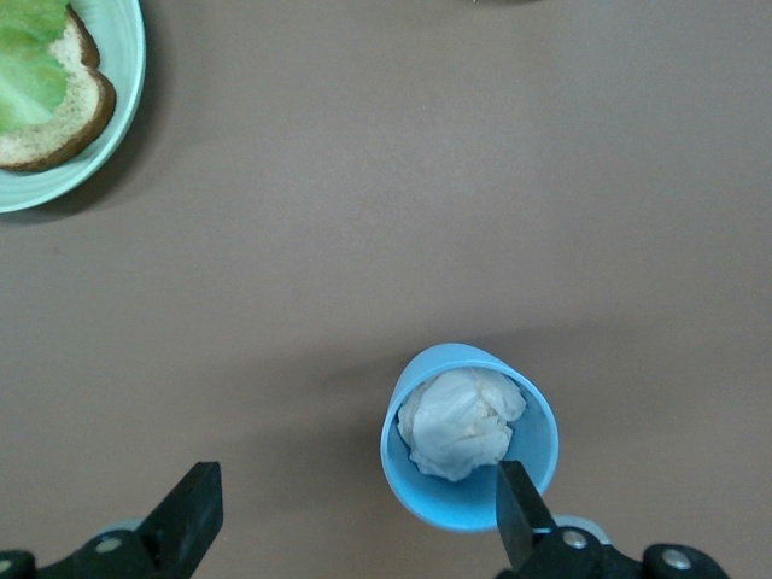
Query: What about the blue cup, within 7 cm of the jaw tips? (yes/no)
Result: no
Query: What's the lateral misalignment of the green plate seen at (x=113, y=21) relative to the jaws? Answer in centimeters.
Result: 15.8 cm left
Query: How much reach is still needed along the approach axis to get level with the green plate? Answer in centimeters.
Result: 13.7 cm
